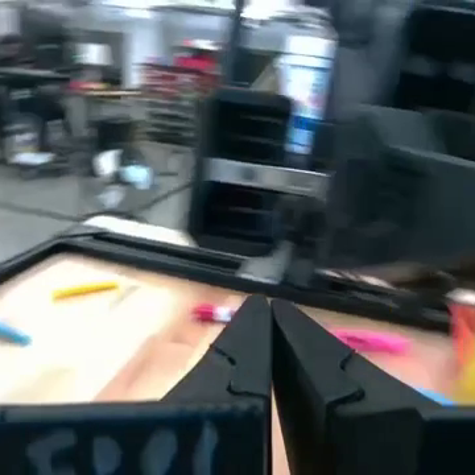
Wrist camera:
| the pink marker near (214, 314) left or right of hand | left |
| depth of the pink marker near (214, 314) (cm) | 49 |
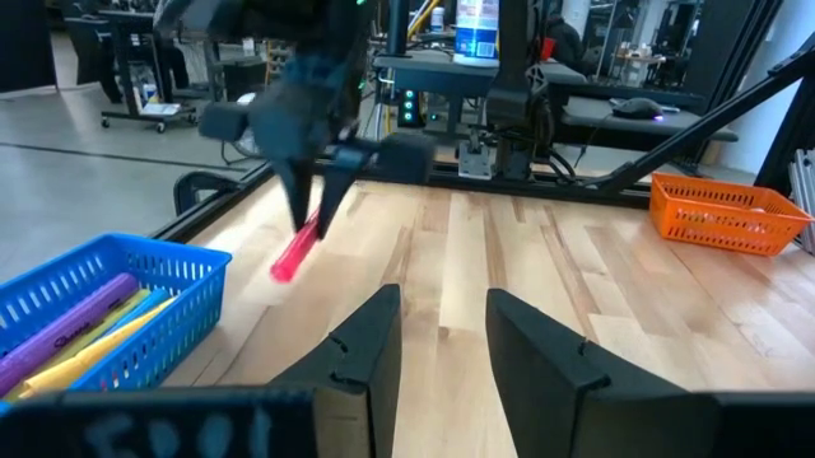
| the yellow marker near (55, 379) left or right of hand | left |
| depth of the yellow marker near (55, 379) (cm) | 23 |
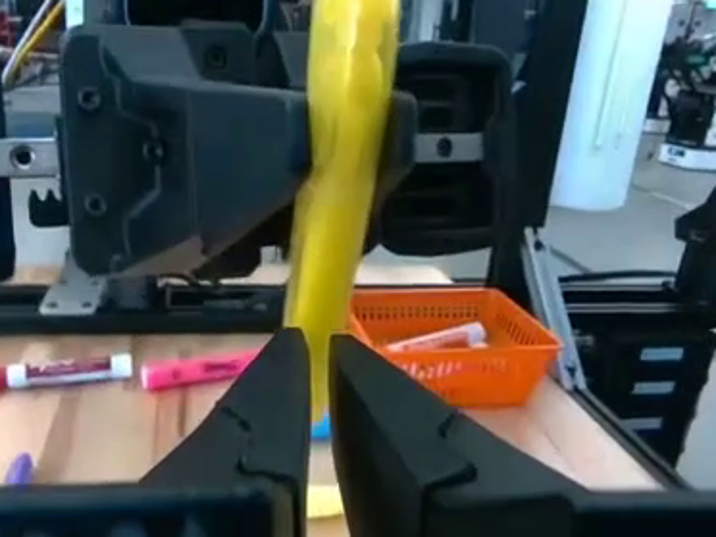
| the pink marker near (212, 368) left or right of hand | left |
| depth of the pink marker near (212, 368) (cm) | 48 |
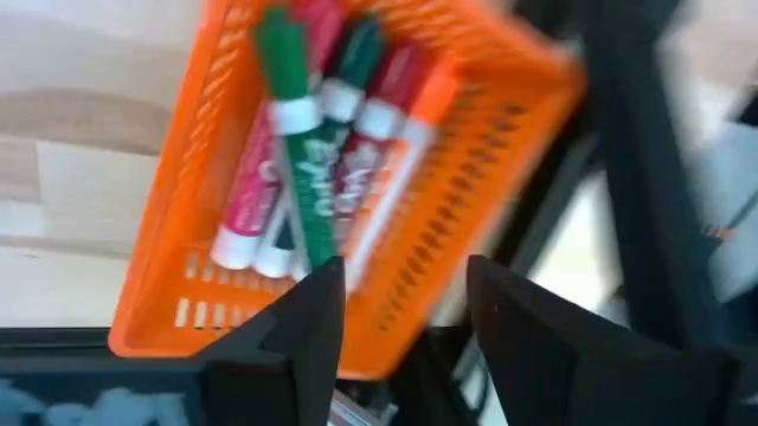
| the green marker near (288, 42) left or right of hand | left |
| depth of the green marker near (288, 42) (cm) | 12 |
